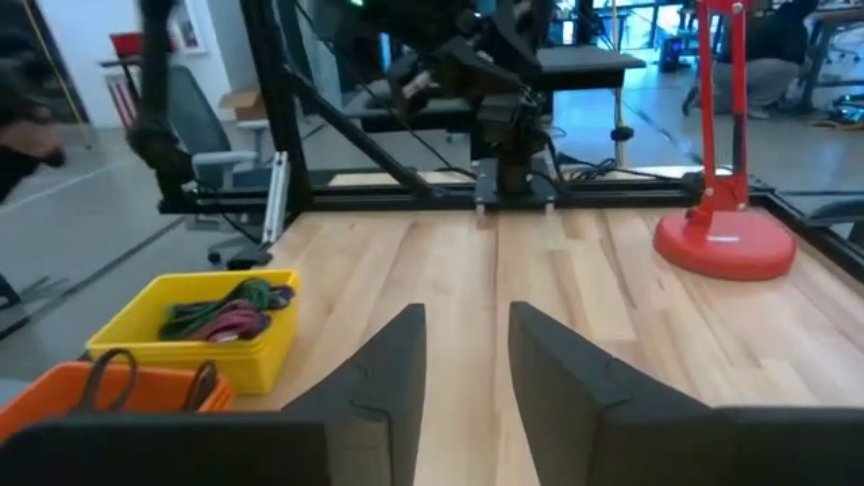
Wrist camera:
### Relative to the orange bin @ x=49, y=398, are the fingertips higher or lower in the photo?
higher

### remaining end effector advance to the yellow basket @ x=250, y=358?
20.5 centimetres

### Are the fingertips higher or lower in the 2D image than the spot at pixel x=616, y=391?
higher

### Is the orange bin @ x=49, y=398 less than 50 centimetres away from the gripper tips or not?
yes

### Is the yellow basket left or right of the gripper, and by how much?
left: 15.7 centimetres

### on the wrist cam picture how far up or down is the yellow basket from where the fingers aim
down: 15.6 centimetres

